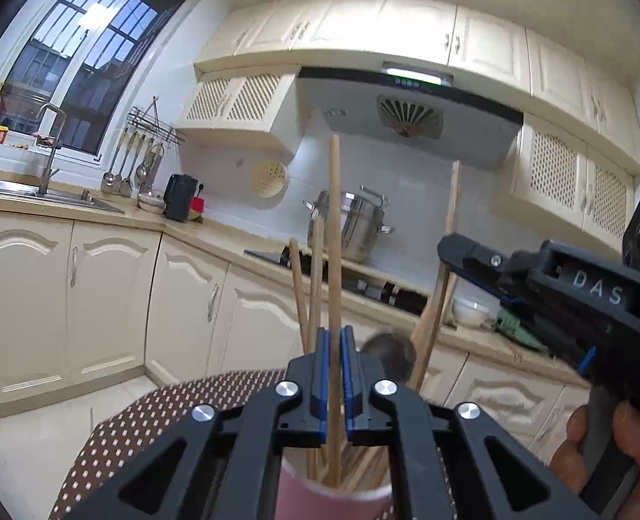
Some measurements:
Question: At what distance from the camera does the spot at [522, 371] appear?
Answer: It's roughly 577 millimeters from the lens.

Question: At what distance from the camera does the spot at [252, 142] appear?
Answer: It's roughly 1391 millimeters from the lens.

Question: At what distance from the camera does the spot at [236, 400] appear?
Answer: It's roughly 280 millimeters from the lens.

